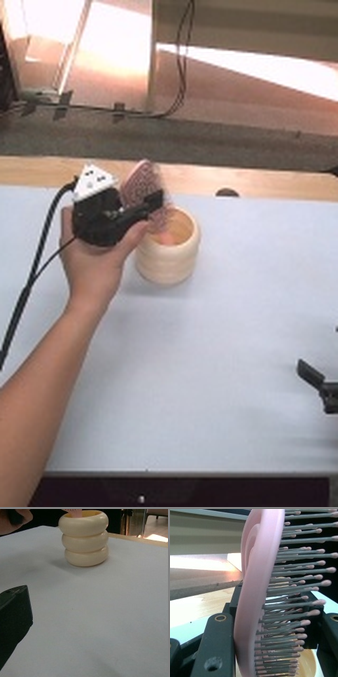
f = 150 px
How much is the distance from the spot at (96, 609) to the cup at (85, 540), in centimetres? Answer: 14.8 cm
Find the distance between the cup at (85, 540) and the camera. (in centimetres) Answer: 30.0 cm
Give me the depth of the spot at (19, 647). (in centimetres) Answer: 18.9 cm
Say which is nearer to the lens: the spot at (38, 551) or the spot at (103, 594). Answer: The spot at (103, 594)
